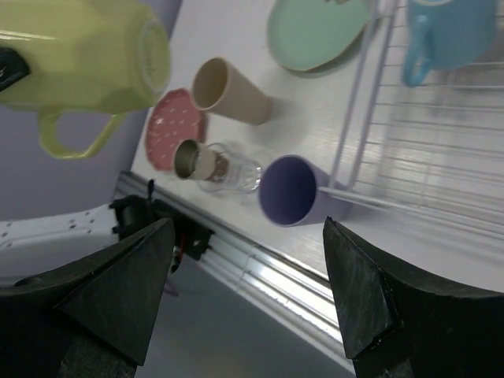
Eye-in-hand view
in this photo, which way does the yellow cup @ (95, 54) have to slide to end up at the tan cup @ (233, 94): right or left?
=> right
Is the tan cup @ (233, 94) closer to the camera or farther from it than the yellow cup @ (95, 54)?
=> farther
